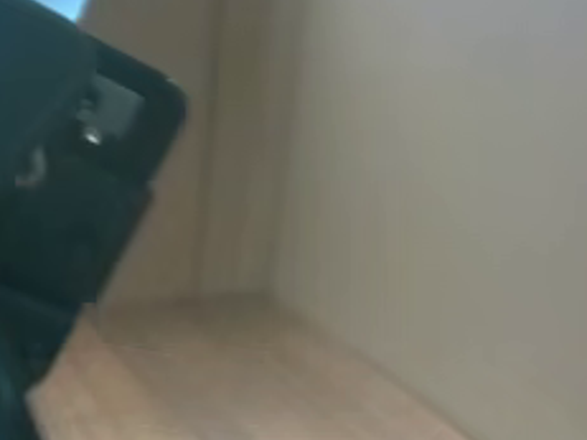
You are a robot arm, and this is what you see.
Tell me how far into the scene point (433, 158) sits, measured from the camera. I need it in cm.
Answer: 89.7 centimeters.
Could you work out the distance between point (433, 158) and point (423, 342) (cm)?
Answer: 19.2 centimeters.
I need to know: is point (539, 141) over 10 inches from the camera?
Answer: Yep.
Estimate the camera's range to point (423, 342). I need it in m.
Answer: 0.927 meters.
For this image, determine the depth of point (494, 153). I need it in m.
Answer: 0.830 meters.
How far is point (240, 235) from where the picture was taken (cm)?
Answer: 114.1 centimeters.
